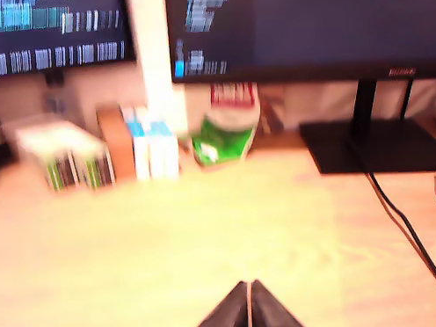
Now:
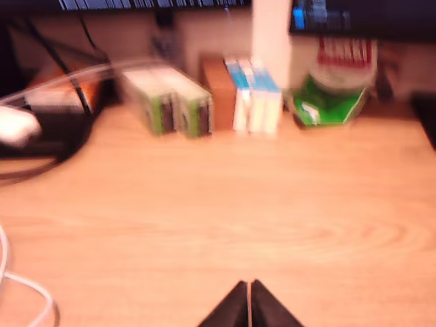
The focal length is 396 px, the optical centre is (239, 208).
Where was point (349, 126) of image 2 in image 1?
[245, 160]
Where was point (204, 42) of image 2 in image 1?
[98, 96]
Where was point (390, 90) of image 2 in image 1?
[281, 123]
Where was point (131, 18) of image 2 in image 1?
[20, 80]
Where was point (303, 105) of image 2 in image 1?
[202, 145]
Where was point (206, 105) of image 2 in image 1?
[103, 156]
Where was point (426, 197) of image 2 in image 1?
[315, 219]
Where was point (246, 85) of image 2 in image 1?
[142, 133]
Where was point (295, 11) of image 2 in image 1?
[176, 63]
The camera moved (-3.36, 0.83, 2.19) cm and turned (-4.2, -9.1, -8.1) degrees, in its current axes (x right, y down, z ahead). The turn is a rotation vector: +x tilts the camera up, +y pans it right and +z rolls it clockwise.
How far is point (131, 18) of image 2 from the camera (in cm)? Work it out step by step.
Same point in image 1: (20, 80)
Lens distortion: small
Without the rotation = (20, 80) rotated by (4.2, 9.1, 8.1) degrees = (112, 33)
Disparity in x = 112 - 131 = -19 px
Pixels from centre = 112 - 239 = -127 px
Depth = (focal length * move right - pixels from centre * move ahead) / disparity = (396 * (-3.36) - (-127) * 2.19) / (-19) = (-1330.56 - (-278.13)) / (-19) = -1052.43 / (-19) = 55.4 cm
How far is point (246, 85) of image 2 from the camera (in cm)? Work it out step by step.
Same point in image 1: (142, 133)
Lens distortion: small
Without the rotation = (142, 133) rotated by (4.2, 9.1, 8.1) degrees = (219, 96)
Disparity in x = 219 - 246 = -27 px
Pixels from centre = 219 - 239 = -20 px
Depth = (focal length * move right - pixels from centre * move ahead) / disparity = (396 * (-3.36) - (-20) * 2.19) / (-27) = (-1330.56 - (-43.8)) / (-27) = -1286.76 / (-27) = 47.7 cm
